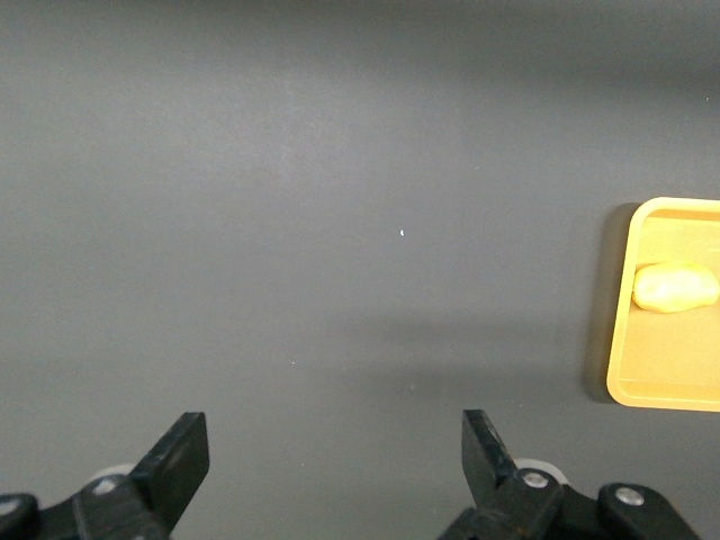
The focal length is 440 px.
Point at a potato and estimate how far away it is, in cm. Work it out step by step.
Pixel: (675, 287)
Edges: (676, 262), (676, 312)
Size in the image = 312 - 262 = 50 px
Actual size ≈ 6.0 cm
Depth = focal length * actual size / size in the image = 440 * 6.0 / 50 = 52.8 cm
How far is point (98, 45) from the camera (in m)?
0.518
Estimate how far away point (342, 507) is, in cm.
60.3
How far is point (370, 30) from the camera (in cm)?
51.5
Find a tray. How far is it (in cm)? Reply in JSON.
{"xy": [624, 338], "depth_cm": 56.3}
